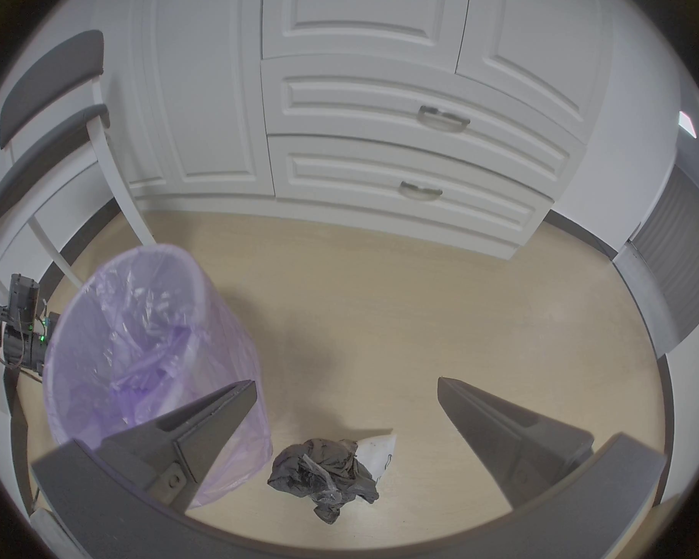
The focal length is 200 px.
Of the surface at (372, 140) and the surface at (480, 298), the more remote from the camera is the surface at (480, 298).
The 3D distance between the surface at (436, 239) and the surface at (476, 237) comes to 125 millimetres.
Compared with the surface at (419, 374), the surface at (476, 237) is farther from the lens by 209 millimetres.
The z-distance from the camera to the surface at (436, 239) is 588 millimetres.
Measured from the camera, the surface at (268, 329) is 371 millimetres away.
The distance from the surface at (268, 329) to the surface at (372, 140) is 466 millimetres.
